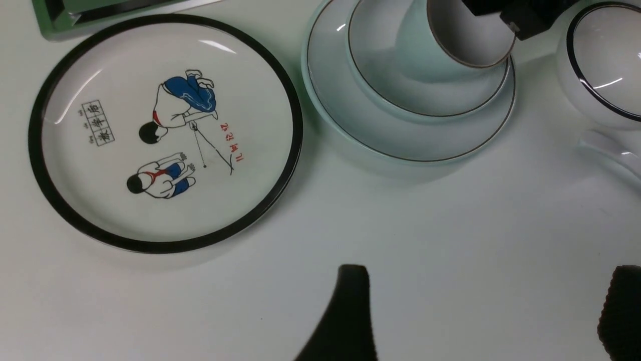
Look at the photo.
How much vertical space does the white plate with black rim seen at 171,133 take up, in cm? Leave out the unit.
2.4
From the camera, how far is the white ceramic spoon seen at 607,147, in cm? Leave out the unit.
39.4
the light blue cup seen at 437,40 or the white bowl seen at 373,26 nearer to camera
light blue cup
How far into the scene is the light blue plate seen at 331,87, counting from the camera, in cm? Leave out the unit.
36.5
